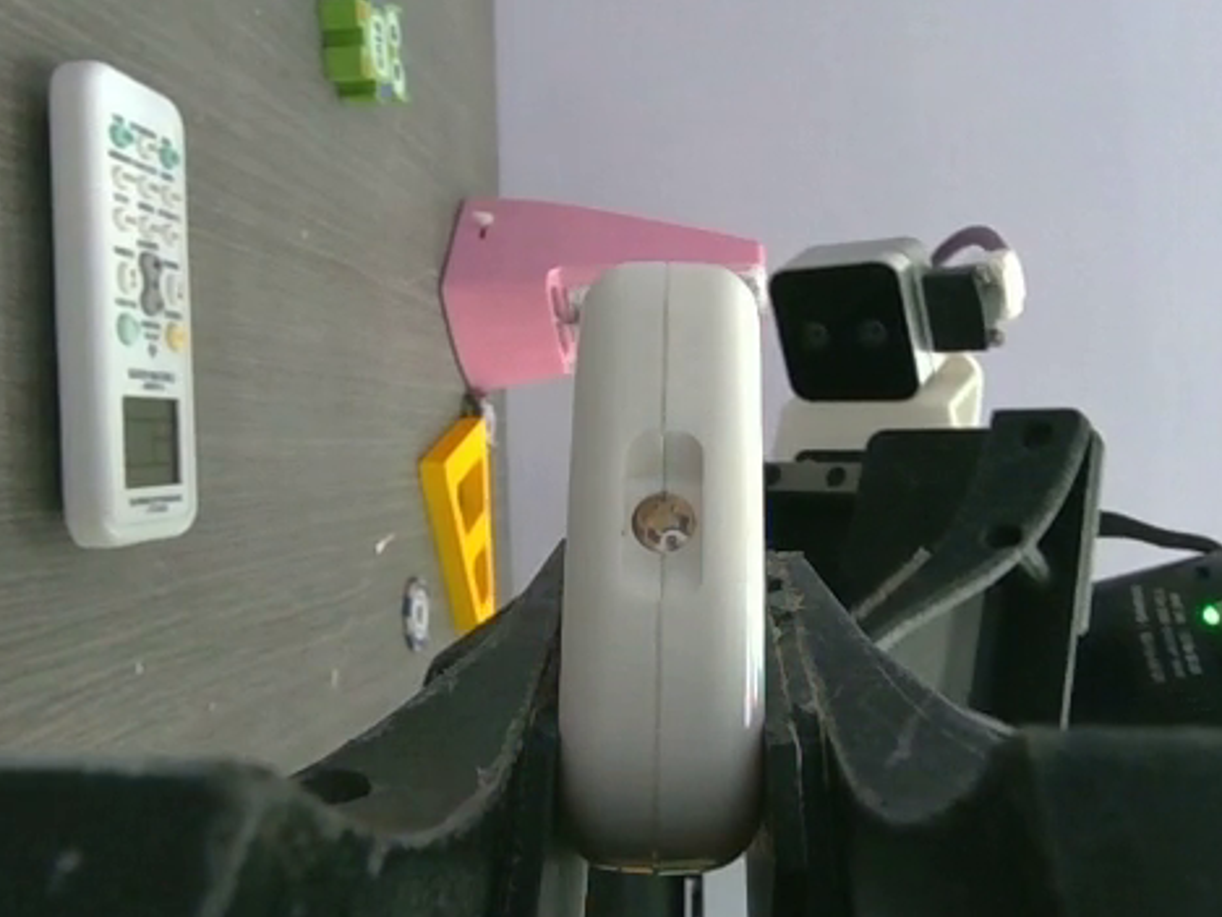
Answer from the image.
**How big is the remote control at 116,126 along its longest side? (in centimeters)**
About 12.9 cm.

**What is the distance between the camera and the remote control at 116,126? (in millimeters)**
About 307 mm.

